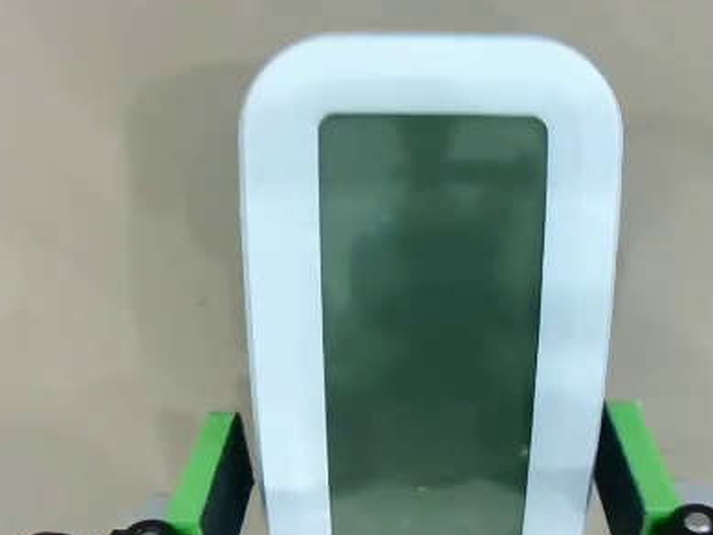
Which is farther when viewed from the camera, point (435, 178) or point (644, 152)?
point (644, 152)

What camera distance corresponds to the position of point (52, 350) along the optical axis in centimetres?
18.3

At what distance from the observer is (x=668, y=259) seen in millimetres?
161

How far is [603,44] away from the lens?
5.91 inches

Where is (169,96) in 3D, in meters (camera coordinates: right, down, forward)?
(-0.048, -0.043, 0.162)

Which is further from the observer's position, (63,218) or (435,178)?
(63,218)

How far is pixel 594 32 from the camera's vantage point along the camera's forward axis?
0.149 meters

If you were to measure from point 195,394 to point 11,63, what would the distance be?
0.106m

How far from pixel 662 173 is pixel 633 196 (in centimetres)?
1.0

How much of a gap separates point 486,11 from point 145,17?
0.282 feet

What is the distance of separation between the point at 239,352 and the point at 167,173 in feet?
0.167

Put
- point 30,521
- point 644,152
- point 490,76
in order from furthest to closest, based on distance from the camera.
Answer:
point 30,521 → point 644,152 → point 490,76

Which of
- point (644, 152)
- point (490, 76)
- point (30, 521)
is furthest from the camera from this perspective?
point (30, 521)

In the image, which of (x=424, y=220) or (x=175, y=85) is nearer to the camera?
(x=424, y=220)

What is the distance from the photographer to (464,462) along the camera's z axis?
0.422 ft

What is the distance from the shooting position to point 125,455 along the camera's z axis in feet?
0.618

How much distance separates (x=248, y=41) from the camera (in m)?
0.157

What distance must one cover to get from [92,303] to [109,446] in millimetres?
45

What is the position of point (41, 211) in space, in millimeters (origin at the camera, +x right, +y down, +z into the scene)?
(-88, -15, 173)

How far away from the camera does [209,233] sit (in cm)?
17.0

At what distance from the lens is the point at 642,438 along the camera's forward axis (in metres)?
0.126

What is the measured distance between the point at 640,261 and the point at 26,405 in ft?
0.601

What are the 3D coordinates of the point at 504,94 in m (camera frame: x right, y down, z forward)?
(0.025, -0.030, 0.111)
